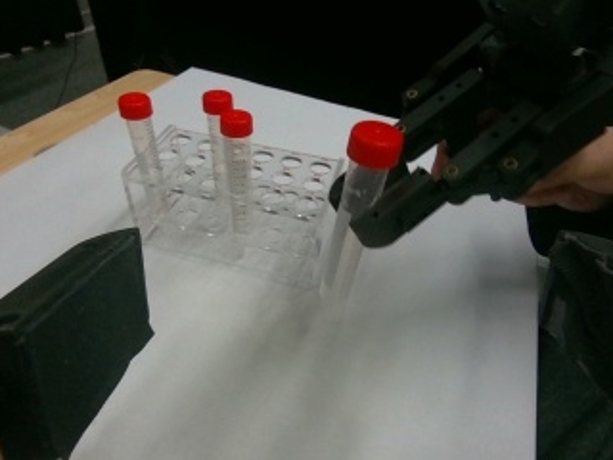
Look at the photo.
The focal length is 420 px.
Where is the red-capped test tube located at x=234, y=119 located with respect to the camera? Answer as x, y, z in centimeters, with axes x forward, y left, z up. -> (26.3, 4.4, 7.0)
